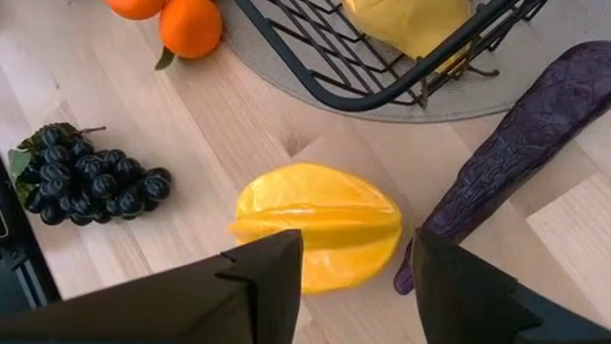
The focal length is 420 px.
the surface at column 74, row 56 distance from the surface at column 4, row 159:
115 millimeters.
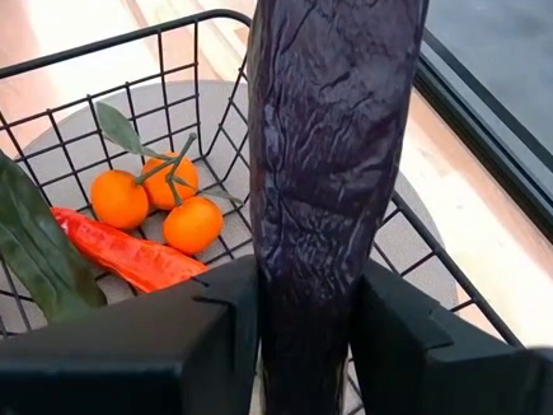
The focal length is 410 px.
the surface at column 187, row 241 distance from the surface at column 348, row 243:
202 millimeters.
